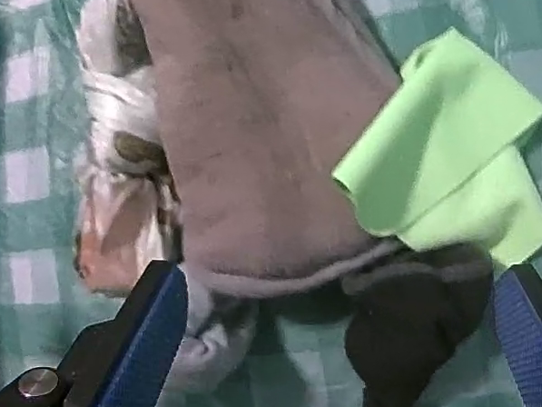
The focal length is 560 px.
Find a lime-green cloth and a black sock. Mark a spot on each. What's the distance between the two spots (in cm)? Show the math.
Lime-green cloth: at (445, 145), depth ≈ 21.9 cm
Black sock: at (408, 345), depth ≈ 19.3 cm
Difference in the image plane ≈ 7.4 cm
Depth difference = 21.9 − 19.3 = 2.6 cm
Total distance = √(difference in the image plane² + depth difference²) = √(7.4² + 2.6²) = 7.8 cm
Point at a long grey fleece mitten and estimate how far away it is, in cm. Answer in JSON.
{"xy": [254, 109], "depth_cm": 21.3}
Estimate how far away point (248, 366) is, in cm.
23.8
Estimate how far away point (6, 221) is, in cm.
27.7
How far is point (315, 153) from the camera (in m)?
0.216
